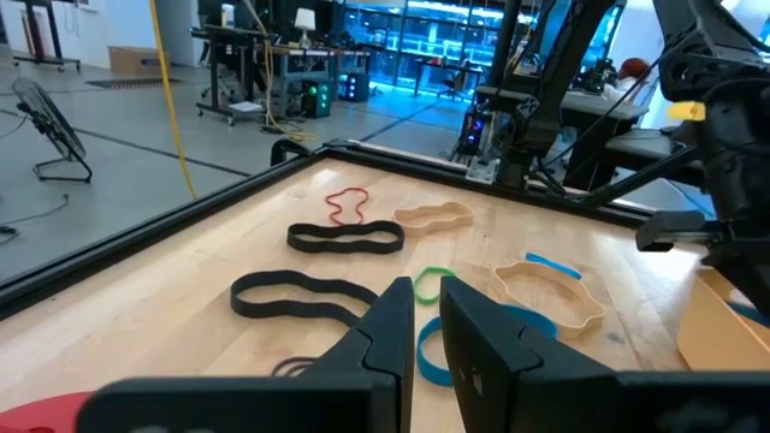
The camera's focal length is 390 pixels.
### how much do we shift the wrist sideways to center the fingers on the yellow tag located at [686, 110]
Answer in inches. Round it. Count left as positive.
-11

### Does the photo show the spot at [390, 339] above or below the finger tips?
below

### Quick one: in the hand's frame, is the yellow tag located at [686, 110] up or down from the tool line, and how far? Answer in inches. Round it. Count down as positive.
-1

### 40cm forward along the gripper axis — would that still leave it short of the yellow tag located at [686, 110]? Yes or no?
no

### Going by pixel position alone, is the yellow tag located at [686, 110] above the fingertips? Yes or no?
yes

